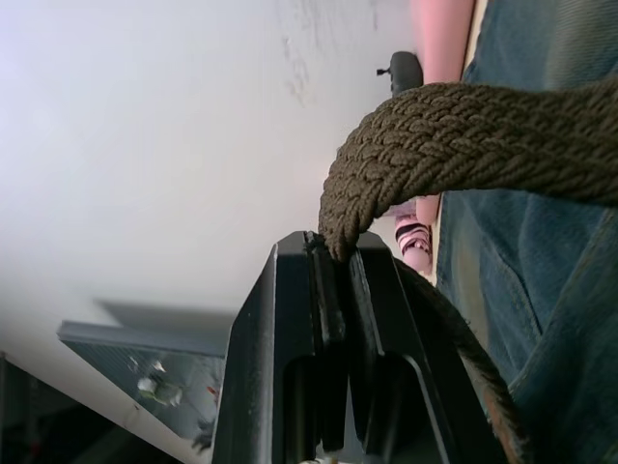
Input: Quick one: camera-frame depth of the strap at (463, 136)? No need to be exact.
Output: 7 centimetres.
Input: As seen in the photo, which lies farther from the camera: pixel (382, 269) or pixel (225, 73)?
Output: Pixel (225, 73).
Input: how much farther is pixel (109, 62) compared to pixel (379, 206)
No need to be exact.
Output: 59 centimetres.
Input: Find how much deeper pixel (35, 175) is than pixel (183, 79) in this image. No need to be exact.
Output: 26 centimetres.
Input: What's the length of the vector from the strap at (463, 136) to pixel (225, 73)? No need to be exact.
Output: 63 centimetres.
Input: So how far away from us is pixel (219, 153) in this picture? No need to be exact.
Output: 76 centimetres.
